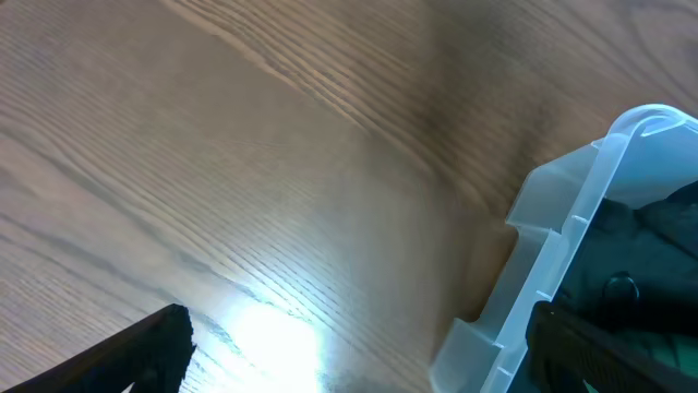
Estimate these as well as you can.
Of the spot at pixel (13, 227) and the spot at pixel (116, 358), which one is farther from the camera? The spot at pixel (13, 227).
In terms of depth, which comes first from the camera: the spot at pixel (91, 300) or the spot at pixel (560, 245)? The spot at pixel (560, 245).
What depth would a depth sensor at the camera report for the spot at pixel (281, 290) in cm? 33.6 cm.
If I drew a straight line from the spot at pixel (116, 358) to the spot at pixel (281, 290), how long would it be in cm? 27.5 cm.
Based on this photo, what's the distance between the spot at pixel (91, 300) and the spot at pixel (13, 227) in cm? 10.1 cm.
